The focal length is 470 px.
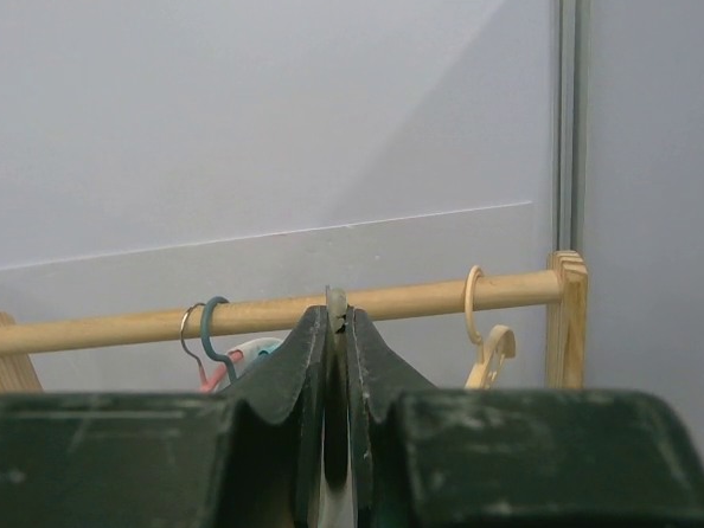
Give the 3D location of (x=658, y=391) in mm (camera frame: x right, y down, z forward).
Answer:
(355, 148, 543)

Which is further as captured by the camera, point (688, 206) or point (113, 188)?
point (113, 188)

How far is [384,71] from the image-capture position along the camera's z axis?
1.928 ft

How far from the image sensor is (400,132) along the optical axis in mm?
610

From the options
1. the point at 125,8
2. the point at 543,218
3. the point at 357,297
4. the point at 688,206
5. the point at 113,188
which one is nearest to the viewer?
the point at 357,297

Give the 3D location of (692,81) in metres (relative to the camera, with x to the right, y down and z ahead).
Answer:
(0.319, -0.171, 0.437)

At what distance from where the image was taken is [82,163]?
58.2 centimetres

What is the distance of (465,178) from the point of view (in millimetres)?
635

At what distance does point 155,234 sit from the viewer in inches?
24.22

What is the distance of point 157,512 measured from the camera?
29 millimetres

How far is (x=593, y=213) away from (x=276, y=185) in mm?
421

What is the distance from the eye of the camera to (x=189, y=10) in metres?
0.546

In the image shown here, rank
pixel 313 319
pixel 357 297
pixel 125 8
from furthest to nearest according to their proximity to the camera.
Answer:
pixel 125 8 → pixel 357 297 → pixel 313 319

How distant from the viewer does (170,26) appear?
0.549 metres

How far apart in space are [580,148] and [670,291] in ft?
0.720

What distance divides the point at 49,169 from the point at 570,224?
0.696 m

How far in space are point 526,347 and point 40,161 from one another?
727 millimetres

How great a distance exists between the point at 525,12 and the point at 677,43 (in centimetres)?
19.6

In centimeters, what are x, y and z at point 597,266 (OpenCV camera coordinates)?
(32.8, 0.4, 62.3)

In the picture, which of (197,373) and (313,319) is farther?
(197,373)

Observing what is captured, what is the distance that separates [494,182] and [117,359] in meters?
0.582

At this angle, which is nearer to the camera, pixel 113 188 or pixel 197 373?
pixel 113 188

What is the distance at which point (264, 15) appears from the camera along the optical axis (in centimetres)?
55.6
